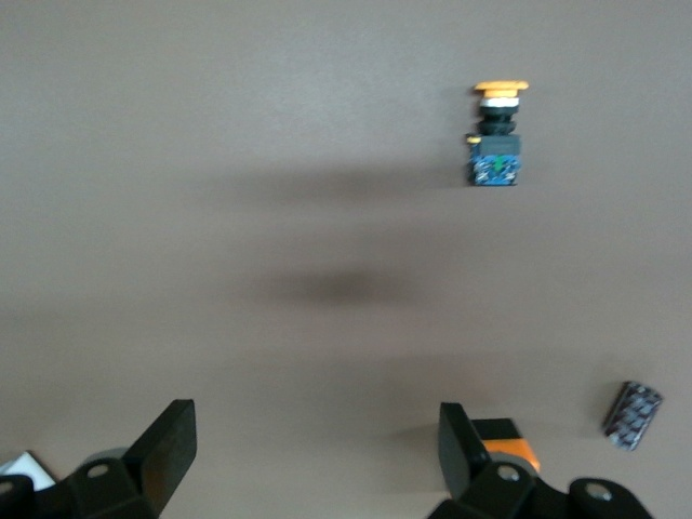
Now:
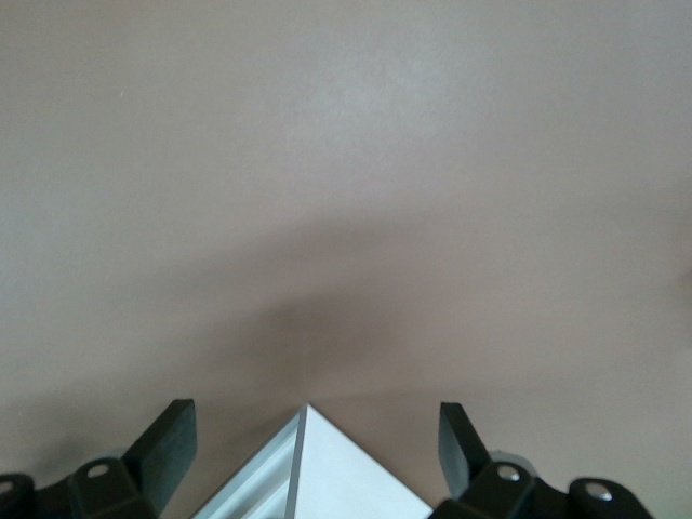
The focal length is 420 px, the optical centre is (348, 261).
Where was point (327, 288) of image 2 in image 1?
[56, 359]
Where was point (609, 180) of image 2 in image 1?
[331, 338]
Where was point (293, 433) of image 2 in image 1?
out of view
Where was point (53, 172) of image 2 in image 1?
out of view
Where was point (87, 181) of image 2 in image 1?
out of view
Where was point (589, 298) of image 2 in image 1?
[299, 431]
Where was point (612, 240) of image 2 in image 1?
[327, 389]
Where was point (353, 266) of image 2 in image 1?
[82, 347]
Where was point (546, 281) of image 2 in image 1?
[261, 407]
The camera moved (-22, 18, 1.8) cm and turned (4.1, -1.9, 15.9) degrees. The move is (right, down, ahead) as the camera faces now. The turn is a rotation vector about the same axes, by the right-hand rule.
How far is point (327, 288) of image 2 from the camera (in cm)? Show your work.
Match in image 1: (56, 359)
Lens distortion: small
With the camera's turn undone = (56, 359) rotated by (-4.1, 1.9, -15.9) degrees = (111, 464)
Shift in x = 111 - 327 = -216 px
Pixels from centre = 111 - 348 = -237 px
Depth = (focal length * move right - pixels from centre * move ahead) / shift = (420 * (-22) - (-237) * 1.8) / (-216) = (-9240 - (-426.6)) / (-216) = -8813.4 / (-216) = 40.8 cm
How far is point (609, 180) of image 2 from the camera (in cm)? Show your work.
Match in image 1: (331, 338)
Lens distortion: small
With the camera's turn undone = (331, 338) rotated by (-4.1, 1.9, -15.9) degrees = (371, 369)
Shift in x = 371 - 609 = -238 px
Pixels from centre = 371 - 348 = 23 px
Depth = (focal length * move right - pixels from centre * move ahead) / shift = (420 * (-22) - 23 * 1.8) / (-238) = (-9240 - 41.4) / (-238) = -9281.4 / (-238) = 39.0 cm
